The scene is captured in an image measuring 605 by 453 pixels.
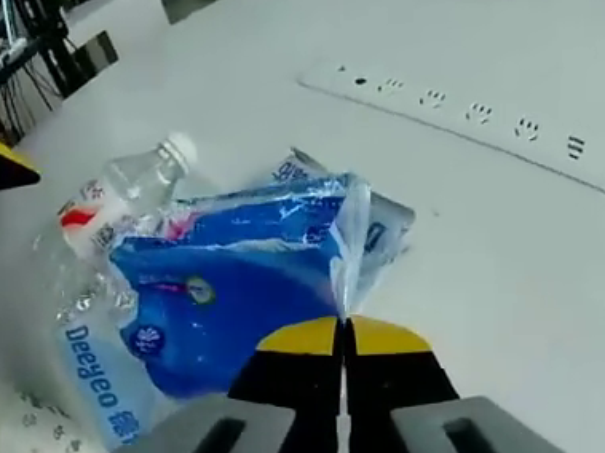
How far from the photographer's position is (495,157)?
0.201 meters

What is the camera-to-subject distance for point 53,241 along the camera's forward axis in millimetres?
261

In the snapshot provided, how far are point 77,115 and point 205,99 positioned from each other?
0.876ft

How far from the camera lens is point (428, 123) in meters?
0.234

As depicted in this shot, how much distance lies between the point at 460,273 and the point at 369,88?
0.616ft

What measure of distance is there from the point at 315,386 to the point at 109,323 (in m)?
0.164

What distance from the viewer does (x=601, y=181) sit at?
163mm

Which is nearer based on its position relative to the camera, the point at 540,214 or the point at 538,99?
the point at 540,214

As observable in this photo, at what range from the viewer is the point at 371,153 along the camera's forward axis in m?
0.231

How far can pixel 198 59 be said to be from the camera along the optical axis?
0.409 metres

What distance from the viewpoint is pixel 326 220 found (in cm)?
14.0

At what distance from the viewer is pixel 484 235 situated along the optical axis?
173 millimetres

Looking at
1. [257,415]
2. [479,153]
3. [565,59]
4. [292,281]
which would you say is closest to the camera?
[257,415]

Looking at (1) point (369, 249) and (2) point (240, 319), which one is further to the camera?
(1) point (369, 249)

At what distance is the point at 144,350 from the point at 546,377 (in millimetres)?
201

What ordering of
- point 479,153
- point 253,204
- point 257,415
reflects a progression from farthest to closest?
point 479,153 → point 253,204 → point 257,415

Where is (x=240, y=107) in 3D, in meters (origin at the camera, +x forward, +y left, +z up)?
(0.306, 0.062, 0.112)

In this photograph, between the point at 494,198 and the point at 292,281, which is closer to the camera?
the point at 292,281

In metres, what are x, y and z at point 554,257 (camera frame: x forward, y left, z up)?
(0.151, -0.140, -0.024)

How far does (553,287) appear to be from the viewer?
0.468ft

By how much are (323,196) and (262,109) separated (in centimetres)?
17.7

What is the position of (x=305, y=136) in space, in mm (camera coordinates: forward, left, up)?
(258, -2, 70)

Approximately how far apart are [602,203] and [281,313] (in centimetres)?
20.8
